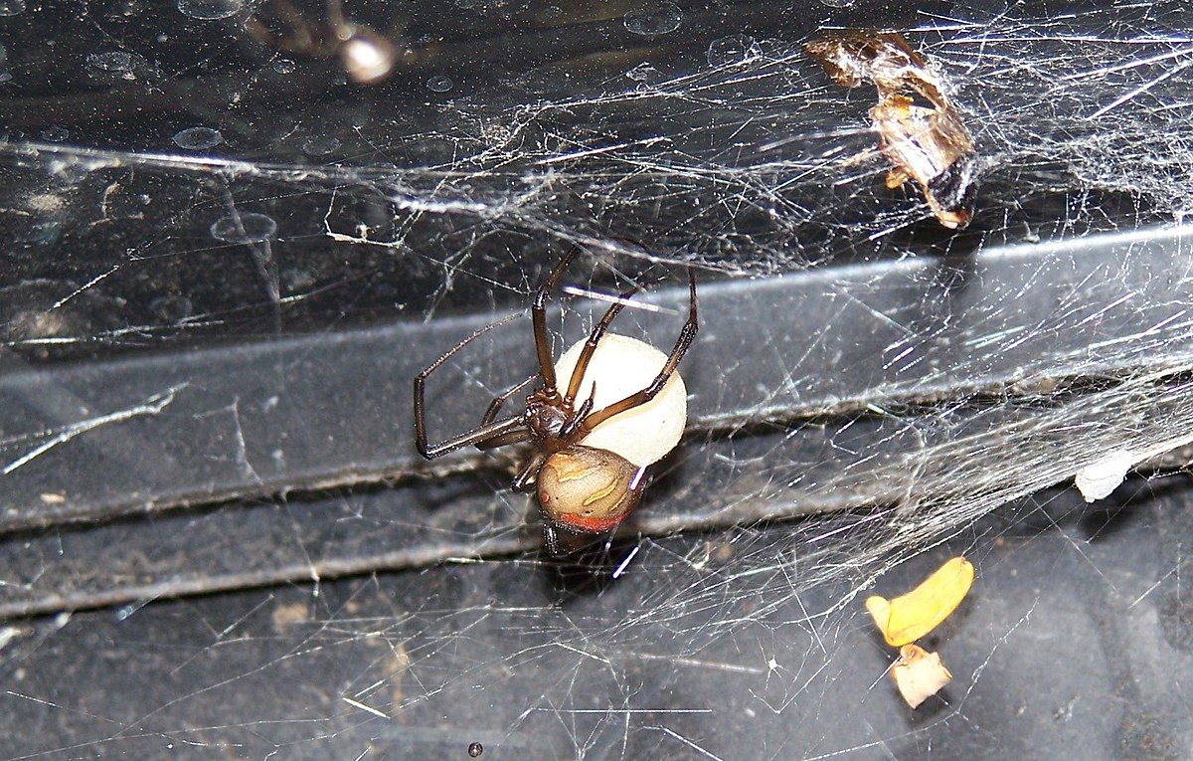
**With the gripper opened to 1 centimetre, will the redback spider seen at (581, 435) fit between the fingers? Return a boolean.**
false

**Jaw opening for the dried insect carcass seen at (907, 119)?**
The dried insect carcass seen at (907, 119) is approximately 0.7 centimetres in width.

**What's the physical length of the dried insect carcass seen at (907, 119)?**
From one end to the other, the dried insect carcass seen at (907, 119) is roughly 1.7 centimetres.

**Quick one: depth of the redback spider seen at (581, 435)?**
In this image, the depth of the redback spider seen at (581, 435) is roughly 13.1 centimetres.

